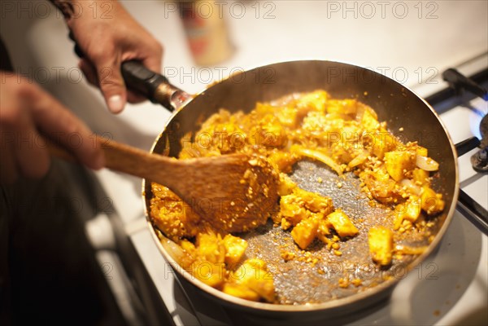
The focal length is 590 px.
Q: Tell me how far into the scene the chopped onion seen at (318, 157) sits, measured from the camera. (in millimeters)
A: Depth: 545 mm.
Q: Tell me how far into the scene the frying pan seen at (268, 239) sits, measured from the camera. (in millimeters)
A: Depth: 504 mm.
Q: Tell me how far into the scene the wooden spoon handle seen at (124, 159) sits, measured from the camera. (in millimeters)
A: Depth: 436 mm.
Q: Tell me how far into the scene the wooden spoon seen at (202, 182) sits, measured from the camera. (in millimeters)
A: Depth: 482 mm.
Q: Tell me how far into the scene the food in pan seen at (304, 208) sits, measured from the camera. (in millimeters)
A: Depth: 503 mm.
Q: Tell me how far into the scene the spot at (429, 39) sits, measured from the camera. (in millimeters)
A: Depth: 654 mm.
